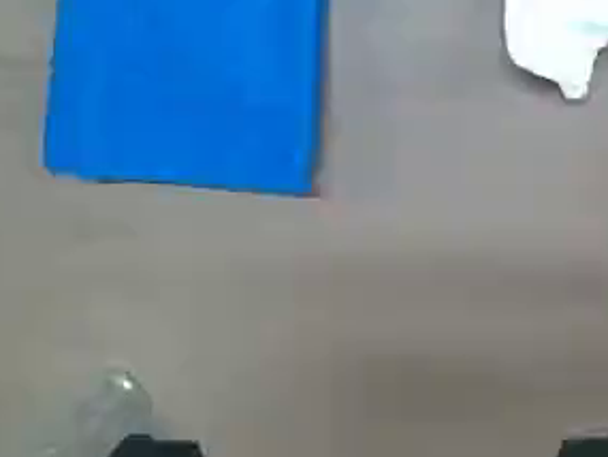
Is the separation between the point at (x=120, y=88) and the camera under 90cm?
Yes
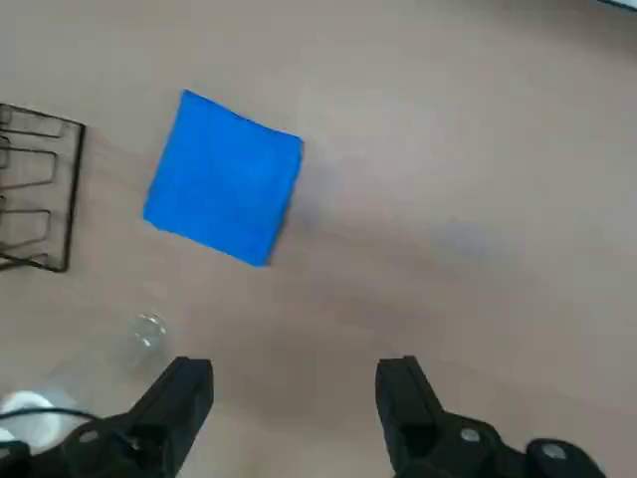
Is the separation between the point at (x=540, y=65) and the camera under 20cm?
No
